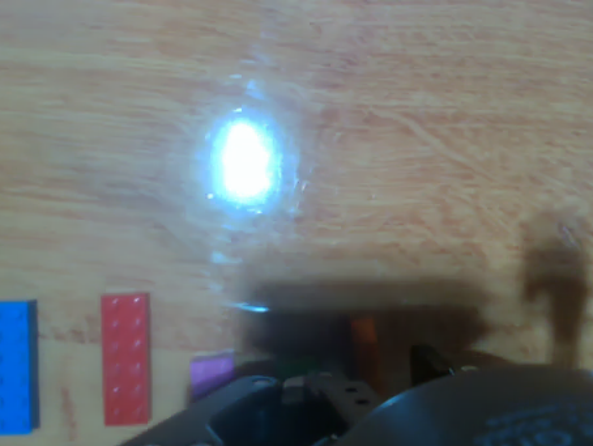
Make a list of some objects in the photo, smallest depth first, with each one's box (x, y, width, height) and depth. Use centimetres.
red lego brick: [101, 293, 49, 133], 22.0 cm
purple lego brick: [189, 352, 46, 47], 22.1 cm

